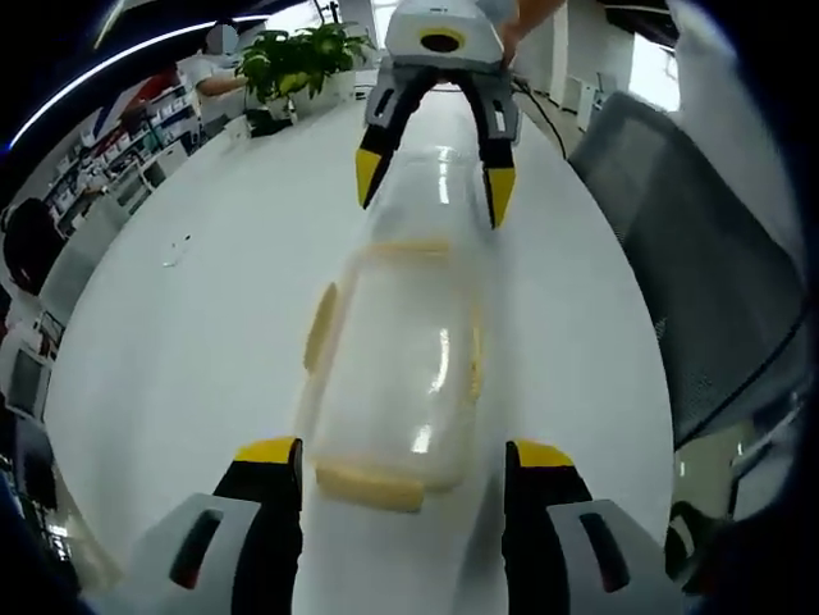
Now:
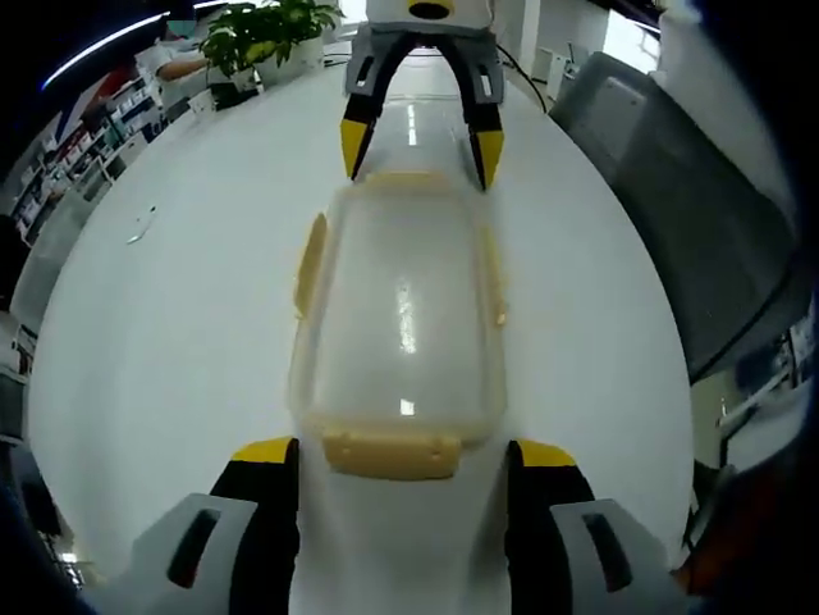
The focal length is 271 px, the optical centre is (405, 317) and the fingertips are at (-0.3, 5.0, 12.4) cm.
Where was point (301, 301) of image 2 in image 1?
[309, 363]
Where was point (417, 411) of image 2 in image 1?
[399, 454]
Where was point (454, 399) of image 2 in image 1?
[432, 448]
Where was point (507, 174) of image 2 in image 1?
[517, 214]
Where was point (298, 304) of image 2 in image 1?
[307, 366]
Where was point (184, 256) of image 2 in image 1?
[217, 289]
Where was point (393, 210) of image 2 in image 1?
[400, 273]
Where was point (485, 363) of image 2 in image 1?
[460, 420]
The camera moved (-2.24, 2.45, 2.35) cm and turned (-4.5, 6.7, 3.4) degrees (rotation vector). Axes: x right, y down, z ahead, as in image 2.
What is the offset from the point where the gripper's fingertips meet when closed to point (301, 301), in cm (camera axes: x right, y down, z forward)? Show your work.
In image 1: (309, 363)
Lens distortion: too large to triangulate
Depth ≈ 15.0 cm
Right of the camera ≈ -6.1 cm
Down from the camera ≈ -0.9 cm
Offset = (right, down, depth) - fingertips = (-6.1, -0.9, 15.0) - (-0.3, 5.0, 12.4) = (-5.8, -5.9, 2.6) cm
Is that point where the fingertips would close? no
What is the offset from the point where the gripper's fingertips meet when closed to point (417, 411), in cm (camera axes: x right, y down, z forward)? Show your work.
In image 1: (399, 454)
Lens distortion: small
Corrected for the turn = (399, 454) rotated by (4.5, -6.7, -3.4) degrees = (375, 430)
Parallax in x = 375 - 417 = -42 px
Pixels from centre = 375 - 405 = -30 px
Depth = (focal length · move right - pixels from centre · move ahead) / parallax = (271 · (-2.24) - (-30) · 2.35) / (-42) = (-607.04 - (-70.5)) / (-42) = -536.54 / (-42) = 12.8 cm
Right of the camera ≈ 0.6 cm
Down from the camera ≈ 4.6 cm
Offset = (right, down, depth) - fingertips = (0.6, 4.6, 12.8) - (-0.3, 5.0, 12.4) = (0.9, -0.4, 0.4) cm
Is that point where the fingertips would close? yes
